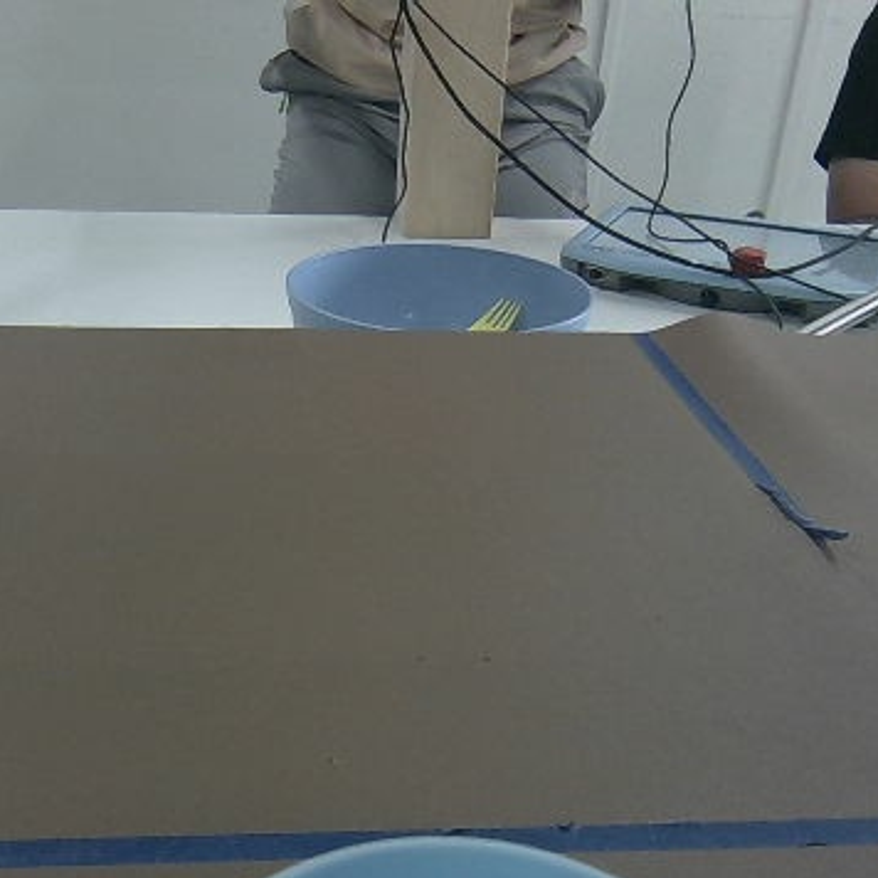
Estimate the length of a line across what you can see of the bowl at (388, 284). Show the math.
Actual size ≈ 19.6 cm
Edge pixels: (287, 285), (590, 289)
Size in pixels = √((590 - 287)² + (289 - 285)²) = 303 px
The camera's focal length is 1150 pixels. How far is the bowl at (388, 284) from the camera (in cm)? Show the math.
Depth = focal length · actual size / size in pixels = 1150 · 19.6 / 303 = 74.4 cm
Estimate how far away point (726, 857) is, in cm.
29.9
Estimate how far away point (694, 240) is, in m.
1.063
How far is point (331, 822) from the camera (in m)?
0.304
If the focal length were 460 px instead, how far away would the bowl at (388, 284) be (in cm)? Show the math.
Depth = focal length · actual size / size in pixels = 460 · 19.6 / 303 = 29.8 cm
